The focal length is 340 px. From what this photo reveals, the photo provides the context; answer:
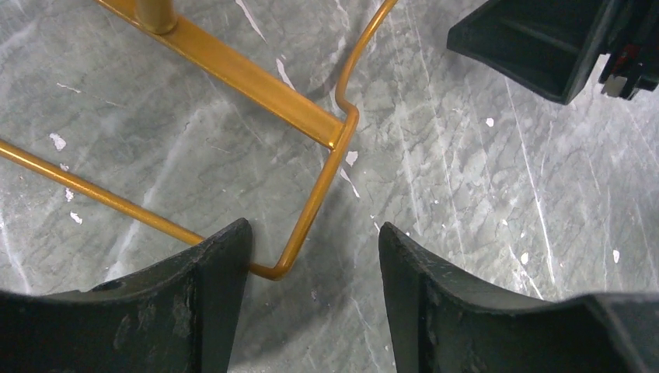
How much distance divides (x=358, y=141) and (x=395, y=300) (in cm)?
9.4

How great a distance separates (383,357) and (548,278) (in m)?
0.138

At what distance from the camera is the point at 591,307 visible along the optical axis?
34mm

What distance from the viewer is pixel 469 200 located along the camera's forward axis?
0.209m

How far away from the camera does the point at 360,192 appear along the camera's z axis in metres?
0.180

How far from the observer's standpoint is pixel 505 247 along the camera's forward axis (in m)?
0.217

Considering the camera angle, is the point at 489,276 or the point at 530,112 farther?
the point at 530,112

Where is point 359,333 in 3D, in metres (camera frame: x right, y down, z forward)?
(0.016, 0.073, 0.168)

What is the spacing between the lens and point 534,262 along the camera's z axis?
0.226m

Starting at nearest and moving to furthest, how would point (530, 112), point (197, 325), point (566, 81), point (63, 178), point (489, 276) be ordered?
point (197, 325) < point (63, 178) < point (566, 81) < point (489, 276) < point (530, 112)

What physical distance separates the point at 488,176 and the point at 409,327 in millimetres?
156

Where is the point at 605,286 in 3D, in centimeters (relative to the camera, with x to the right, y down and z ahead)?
(21.2, 7.5, 25.3)

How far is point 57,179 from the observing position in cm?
12.7

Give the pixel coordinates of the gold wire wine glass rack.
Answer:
(256, 84)

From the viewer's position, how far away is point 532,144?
9.49 inches

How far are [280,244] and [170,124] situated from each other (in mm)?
72

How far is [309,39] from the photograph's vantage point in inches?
7.07

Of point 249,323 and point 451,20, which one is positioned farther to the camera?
point 451,20
